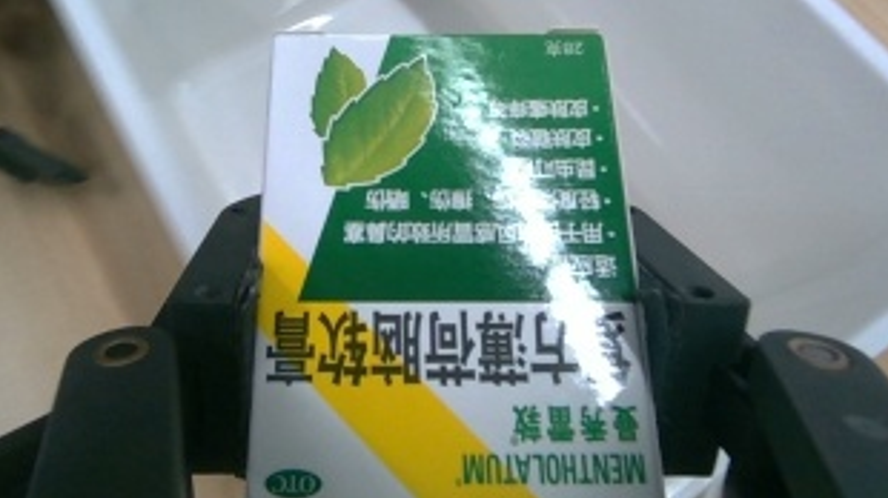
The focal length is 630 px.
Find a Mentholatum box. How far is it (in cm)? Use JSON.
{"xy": [454, 410], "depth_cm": 7.0}
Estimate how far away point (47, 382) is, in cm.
25.2
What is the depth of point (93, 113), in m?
0.297
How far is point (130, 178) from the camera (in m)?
0.285
